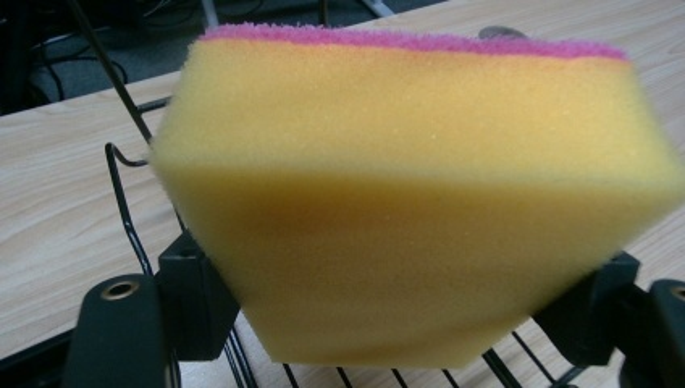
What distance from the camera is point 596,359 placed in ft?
0.236

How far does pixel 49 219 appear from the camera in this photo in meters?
0.206

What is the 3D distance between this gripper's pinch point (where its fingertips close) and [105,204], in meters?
0.185

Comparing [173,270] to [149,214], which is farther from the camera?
[149,214]

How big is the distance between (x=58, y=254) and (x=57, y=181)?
56 millimetres

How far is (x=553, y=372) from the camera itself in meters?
0.169

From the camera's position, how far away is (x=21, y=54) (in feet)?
3.747

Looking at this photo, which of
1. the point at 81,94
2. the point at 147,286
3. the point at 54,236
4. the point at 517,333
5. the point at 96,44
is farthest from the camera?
the point at 81,94

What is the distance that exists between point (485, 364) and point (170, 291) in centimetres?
15.8

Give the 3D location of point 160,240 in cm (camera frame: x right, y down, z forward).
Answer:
(-10.4, 2.7, 20.1)

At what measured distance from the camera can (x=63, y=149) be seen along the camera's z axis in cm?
23.7

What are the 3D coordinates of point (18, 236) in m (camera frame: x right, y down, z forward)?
(-0.184, 0.025, 0.198)

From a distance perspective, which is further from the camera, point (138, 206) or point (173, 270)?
point (138, 206)

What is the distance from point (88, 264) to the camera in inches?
7.49

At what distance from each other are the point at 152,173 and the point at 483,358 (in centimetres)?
22.2

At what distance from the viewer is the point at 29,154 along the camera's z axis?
233mm

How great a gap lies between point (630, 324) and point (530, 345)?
129mm

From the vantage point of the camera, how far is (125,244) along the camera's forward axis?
198mm

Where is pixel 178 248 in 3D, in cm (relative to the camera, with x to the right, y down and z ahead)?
(-3.3, 1.1, 7.2)

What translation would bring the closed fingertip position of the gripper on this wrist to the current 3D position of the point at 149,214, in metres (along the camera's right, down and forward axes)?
(-0.127, 0.006, 0.098)

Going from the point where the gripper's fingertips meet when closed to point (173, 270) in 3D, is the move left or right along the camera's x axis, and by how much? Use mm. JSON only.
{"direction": "left", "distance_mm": 44}

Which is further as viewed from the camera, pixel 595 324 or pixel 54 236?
pixel 54 236

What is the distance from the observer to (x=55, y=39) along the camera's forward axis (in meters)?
1.337

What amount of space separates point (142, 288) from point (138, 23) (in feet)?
4.612

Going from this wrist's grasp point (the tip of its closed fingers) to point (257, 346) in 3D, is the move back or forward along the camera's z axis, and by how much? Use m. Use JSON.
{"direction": "forward", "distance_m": 0.056}

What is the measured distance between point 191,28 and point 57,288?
5.086ft

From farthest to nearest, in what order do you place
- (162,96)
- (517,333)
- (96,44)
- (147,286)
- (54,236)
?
(162,96), (54,236), (517,333), (96,44), (147,286)
